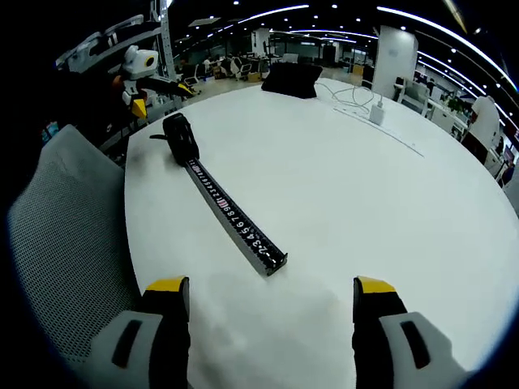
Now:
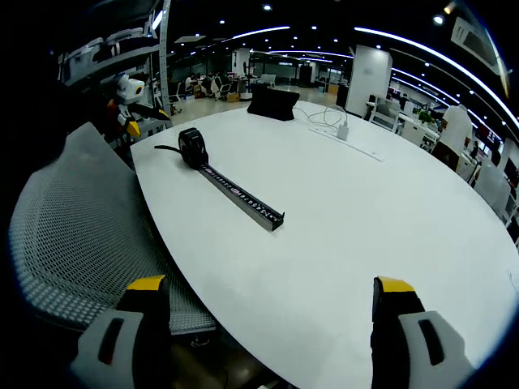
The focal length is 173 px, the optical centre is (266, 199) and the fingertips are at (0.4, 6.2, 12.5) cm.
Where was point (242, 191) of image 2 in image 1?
[230, 201]
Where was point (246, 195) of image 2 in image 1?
[232, 208]
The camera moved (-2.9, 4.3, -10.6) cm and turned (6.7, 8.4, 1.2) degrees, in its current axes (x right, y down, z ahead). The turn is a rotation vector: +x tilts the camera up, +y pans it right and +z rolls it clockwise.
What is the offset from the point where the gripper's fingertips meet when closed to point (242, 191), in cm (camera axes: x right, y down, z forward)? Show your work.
Match in image 1: (230, 201)
Lens distortion: small
Without the rotation = (230, 201) rotated by (-6.7, -8.4, -1.2) degrees = (202, 223)
Disparity in x = 202 − 242 = -40 px
Pixels from centre = 202 − 266 = -64 px
Depth = (focal length × move right − pixels from centre × move ahead) / disparity = (173 × (-2.9) − (-64) × (-10.6)) / (-40) = (-501.7 − 678.4) / (-40) = -1180.1 / (-40) = 29.5 cm
Right of the camera = (x − centre x) × depth / focal length = (242 − 266) × 29.5 / 173 = -4.1 cm
Down from the camera = (y − centre y) × depth / focal length = (191 − 199) × 29.5 / 173 = -1.4 cm
Offset = (right, down, depth) − fingertips = (-4.1, -1.4, 29.5) − (0.4, 6.2, 12.5) = (-4.5, -7.6, 17.0) cm
Would the fingertips close on that exact spot? no
